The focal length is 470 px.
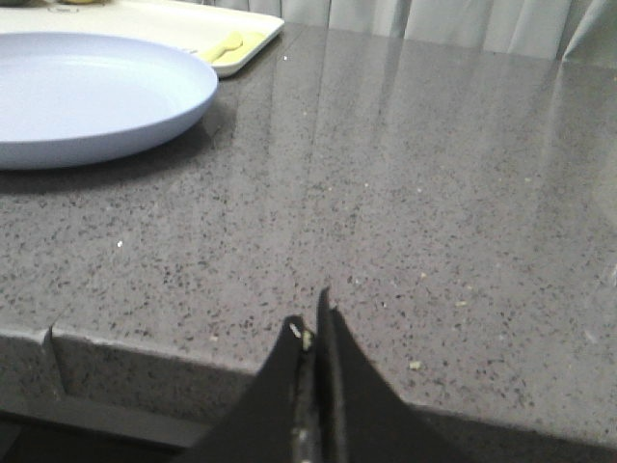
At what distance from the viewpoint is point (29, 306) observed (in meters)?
0.19

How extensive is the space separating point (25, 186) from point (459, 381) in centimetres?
24.1

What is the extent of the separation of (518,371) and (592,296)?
0.08m

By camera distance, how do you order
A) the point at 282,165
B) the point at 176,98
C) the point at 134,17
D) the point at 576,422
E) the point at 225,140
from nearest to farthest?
the point at 576,422, the point at 282,165, the point at 225,140, the point at 176,98, the point at 134,17

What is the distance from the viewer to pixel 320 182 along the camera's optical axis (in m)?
0.30

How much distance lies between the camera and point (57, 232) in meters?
0.23

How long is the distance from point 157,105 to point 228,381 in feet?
0.83

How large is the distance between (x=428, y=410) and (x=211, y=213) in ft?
0.49

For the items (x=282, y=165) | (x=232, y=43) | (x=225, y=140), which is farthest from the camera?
(x=232, y=43)

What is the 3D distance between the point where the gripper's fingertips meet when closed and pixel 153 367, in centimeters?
9.1

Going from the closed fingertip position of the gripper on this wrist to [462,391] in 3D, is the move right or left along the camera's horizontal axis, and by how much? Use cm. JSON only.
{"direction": "right", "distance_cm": 5.5}

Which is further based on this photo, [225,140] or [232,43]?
[232,43]

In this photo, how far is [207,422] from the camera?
0.19 meters

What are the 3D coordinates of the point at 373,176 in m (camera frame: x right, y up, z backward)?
(0.046, 0.030, -0.318)

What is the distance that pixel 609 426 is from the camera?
171 millimetres

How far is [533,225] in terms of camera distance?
0.28 meters

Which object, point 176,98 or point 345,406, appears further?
point 176,98

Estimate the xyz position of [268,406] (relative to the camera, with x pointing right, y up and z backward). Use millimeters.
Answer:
(-6, -29, -75)

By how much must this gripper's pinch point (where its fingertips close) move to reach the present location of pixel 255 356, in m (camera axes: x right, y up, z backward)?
(-0.022, -0.020, -0.064)

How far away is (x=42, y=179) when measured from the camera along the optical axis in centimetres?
27.1

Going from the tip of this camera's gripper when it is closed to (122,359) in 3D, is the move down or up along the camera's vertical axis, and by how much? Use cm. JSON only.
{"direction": "down", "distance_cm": 2.0}

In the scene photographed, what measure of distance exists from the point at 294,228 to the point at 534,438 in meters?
0.14

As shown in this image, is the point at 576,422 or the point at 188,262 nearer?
the point at 576,422

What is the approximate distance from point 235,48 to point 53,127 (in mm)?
256

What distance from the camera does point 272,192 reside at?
0.28 m

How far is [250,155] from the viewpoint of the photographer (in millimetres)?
323

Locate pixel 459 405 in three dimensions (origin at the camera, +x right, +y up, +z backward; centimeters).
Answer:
(5.5, -6.7, -17.2)
